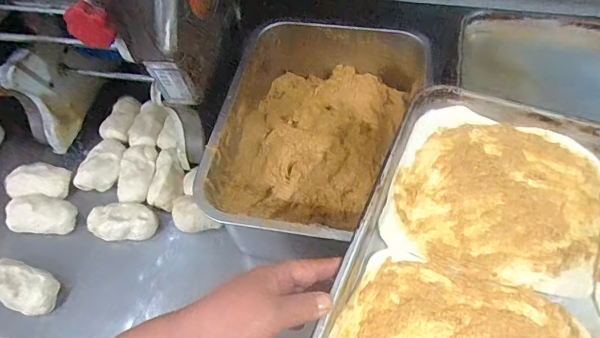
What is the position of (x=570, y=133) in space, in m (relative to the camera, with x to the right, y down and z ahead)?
(0.275, -0.036, 0.428)

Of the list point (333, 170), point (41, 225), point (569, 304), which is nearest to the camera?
point (569, 304)

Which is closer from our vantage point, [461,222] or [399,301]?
[399,301]

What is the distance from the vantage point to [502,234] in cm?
37.9

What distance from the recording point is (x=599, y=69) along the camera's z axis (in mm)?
539

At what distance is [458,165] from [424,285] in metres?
0.133

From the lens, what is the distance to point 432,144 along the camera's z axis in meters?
0.440

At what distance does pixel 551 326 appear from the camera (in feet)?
1.094

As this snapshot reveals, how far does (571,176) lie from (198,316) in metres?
0.369

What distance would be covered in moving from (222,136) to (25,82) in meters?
0.320

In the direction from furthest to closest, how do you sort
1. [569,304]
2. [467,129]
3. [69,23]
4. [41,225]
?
[41,225] → [467,129] → [69,23] → [569,304]

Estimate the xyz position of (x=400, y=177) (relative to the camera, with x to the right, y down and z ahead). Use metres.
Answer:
(0.100, 0.008, 0.420)

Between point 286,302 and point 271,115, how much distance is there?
1.245ft

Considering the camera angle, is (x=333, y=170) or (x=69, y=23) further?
(x=333, y=170)

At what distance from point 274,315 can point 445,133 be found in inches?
10.59

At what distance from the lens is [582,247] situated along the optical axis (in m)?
0.370

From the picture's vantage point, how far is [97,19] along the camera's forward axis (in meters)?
0.379

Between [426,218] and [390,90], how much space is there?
0.326 metres

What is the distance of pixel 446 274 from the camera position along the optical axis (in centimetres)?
35.9

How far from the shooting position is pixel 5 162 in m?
0.688

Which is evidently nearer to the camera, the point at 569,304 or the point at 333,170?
the point at 569,304

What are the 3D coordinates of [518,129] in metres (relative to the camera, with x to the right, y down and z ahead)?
(0.232, -0.042, 0.448)

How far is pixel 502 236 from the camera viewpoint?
1.242ft
